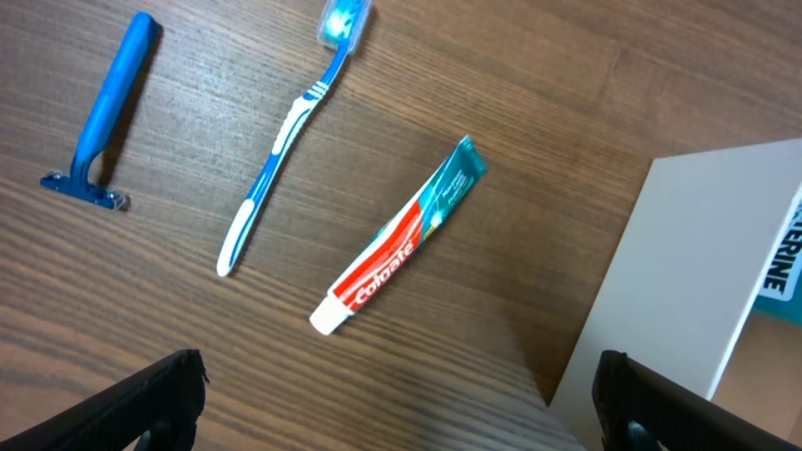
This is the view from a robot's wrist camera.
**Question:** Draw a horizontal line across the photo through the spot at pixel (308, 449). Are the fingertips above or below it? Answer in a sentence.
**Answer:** In the photo, the fingertips are above the spot at pixel (308, 449).

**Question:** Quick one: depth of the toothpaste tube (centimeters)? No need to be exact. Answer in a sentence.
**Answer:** It's 24 centimetres away.

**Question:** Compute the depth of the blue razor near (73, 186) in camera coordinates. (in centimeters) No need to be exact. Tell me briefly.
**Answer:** 22 centimetres from the camera.

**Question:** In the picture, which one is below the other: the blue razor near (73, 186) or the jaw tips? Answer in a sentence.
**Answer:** The jaw tips appear below the blue razor near (73, 186) in the picture.

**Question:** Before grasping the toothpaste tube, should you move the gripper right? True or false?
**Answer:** True

